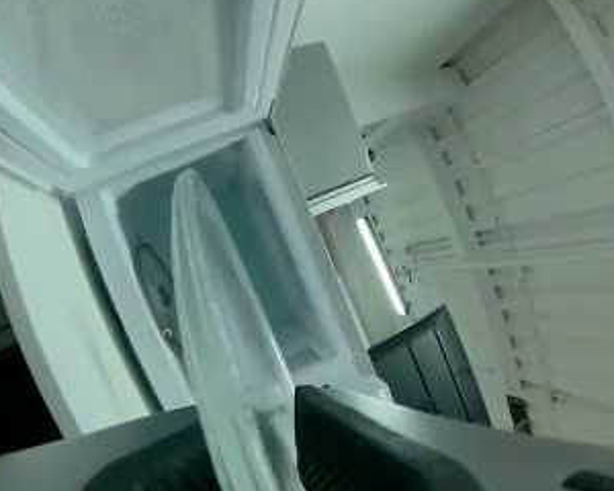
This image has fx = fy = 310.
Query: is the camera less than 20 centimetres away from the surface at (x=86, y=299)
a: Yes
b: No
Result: b
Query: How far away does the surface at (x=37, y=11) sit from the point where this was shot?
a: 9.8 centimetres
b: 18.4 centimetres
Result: a
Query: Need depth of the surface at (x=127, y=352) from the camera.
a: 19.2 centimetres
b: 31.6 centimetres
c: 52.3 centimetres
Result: b
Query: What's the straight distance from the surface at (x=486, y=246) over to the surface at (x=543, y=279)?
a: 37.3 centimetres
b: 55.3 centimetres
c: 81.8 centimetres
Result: b
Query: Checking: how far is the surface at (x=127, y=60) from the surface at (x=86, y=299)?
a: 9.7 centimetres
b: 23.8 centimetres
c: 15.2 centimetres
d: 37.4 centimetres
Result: b
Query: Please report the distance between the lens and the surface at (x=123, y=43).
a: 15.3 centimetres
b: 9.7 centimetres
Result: a
